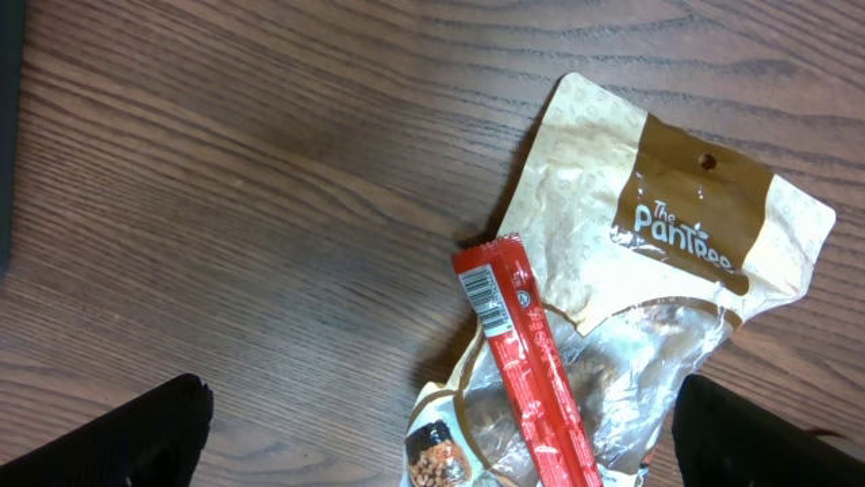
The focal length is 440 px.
> Which horizontal and vertical shift centers the end effector on the brown header?
(A) left 115 mm and up 6 mm (B) right 115 mm and up 6 mm
(B)
> Are the gripper fingertips closer than 80 mm to the red stick pack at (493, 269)?
(A) No (B) Yes
(A)
> Check: the beige snack pouch lies to the left of the end effector?
(A) Yes (B) No
(B)
> Tell me how much farther the gripper must advance to line up with the brown header.
(A) 112 mm (B) 176 mm
(A)
